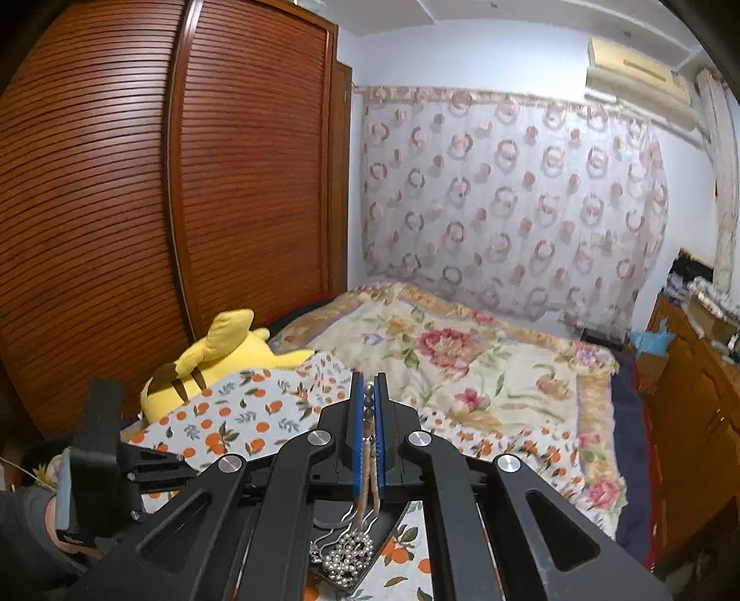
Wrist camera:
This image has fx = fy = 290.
Input: Given 4 meters, is point <427, 187> nearer the camera than that? Yes or no?
Output: yes
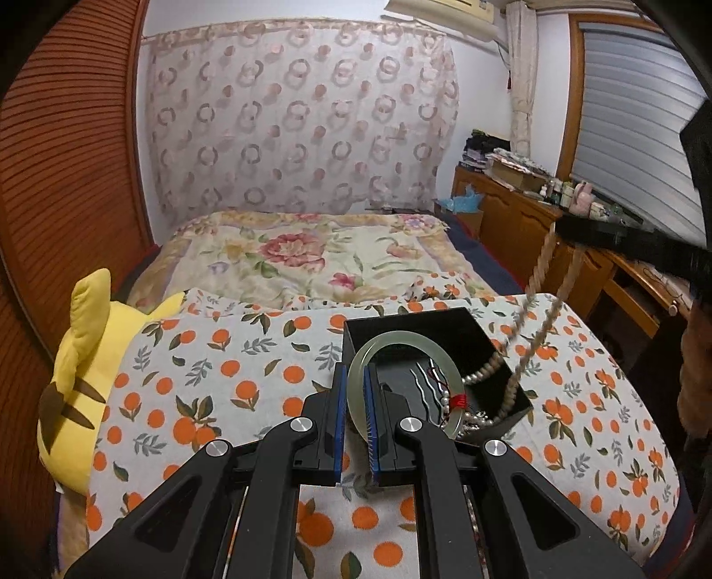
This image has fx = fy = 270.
Input: Given 0.7 meters, is point <275, 115> nearer the camera than that? Yes or no?
Output: no
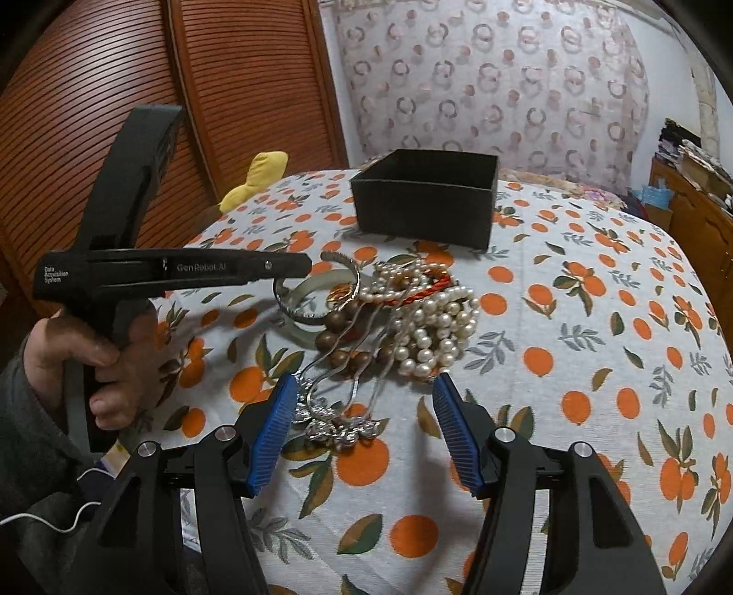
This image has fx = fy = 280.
Input: Given 0.06 meters, is point <492, 341> nearer the camera than that? Yes or no?
Output: no
